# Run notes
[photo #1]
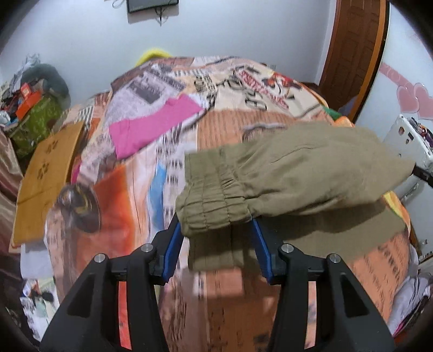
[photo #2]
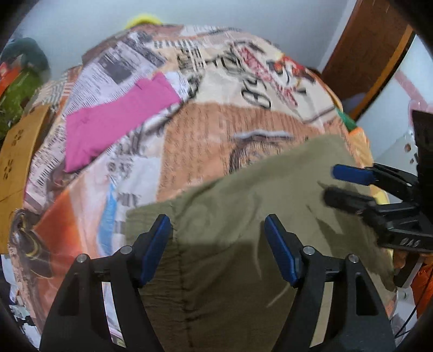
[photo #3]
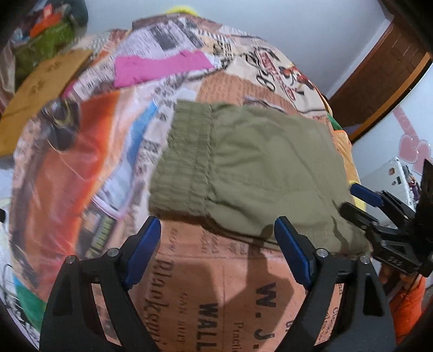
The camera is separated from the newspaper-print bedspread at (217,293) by one hundred seven millimetres.
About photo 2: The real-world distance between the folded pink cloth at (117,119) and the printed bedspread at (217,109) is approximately one hundred eighty-seven millimetres.
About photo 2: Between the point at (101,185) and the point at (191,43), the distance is four hundred seventy-one millimetres.
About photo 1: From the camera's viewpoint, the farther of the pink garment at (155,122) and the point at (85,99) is the point at (85,99).
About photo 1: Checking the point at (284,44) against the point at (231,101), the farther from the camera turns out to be the point at (284,44).
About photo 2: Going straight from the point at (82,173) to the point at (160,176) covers one hundred thirty-three millimetres.
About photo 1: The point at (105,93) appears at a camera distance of six hundred seventy-seven millimetres.
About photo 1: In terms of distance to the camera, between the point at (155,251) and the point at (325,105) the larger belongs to the point at (325,105).
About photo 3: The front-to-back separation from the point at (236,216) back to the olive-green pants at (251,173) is thirty-seven millimetres.
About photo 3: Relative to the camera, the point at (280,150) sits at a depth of two hundred fourteen millimetres.
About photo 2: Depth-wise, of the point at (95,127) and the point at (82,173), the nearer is the point at (82,173).
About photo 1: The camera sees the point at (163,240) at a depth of eighty-six millimetres.
